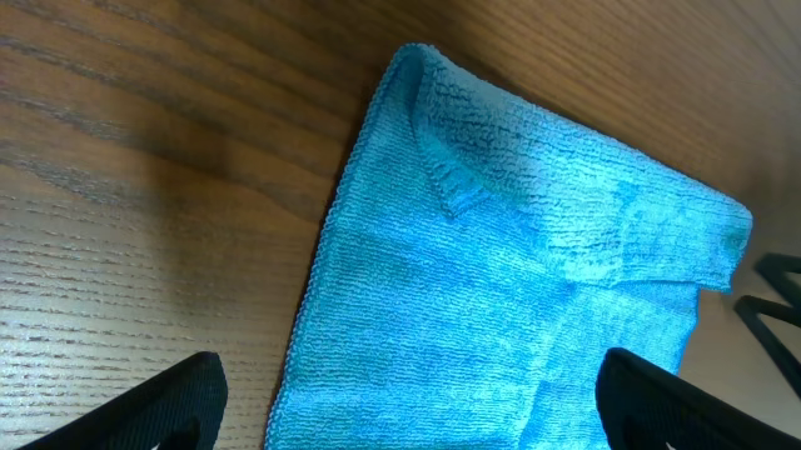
**Question:** Do I correct left or right to get aligned with the blue cloth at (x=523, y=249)?
**Answer:** right

**Question:** What's the remaining forward stroke to the blue cloth (cm)?
**Answer:** 11.3cm

